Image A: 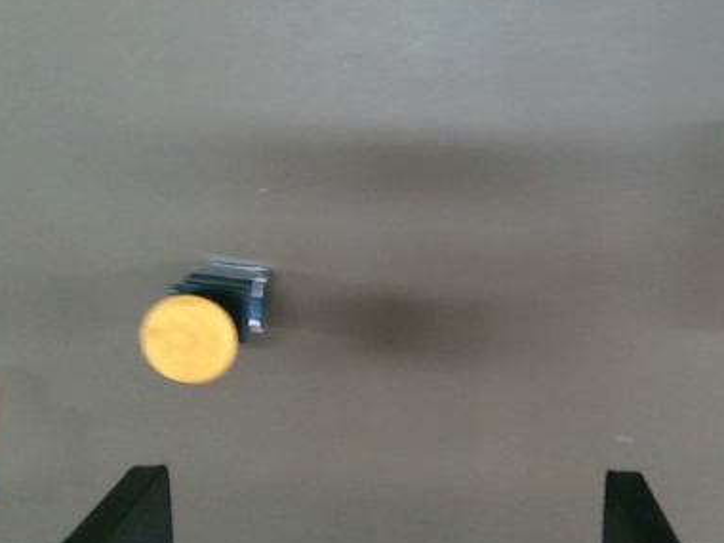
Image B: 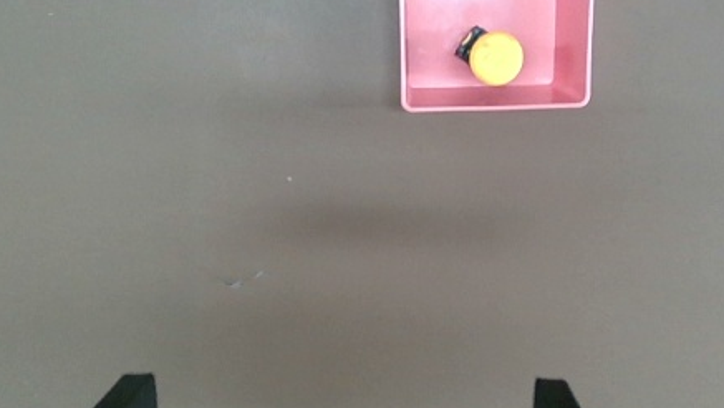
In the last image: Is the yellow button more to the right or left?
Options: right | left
right
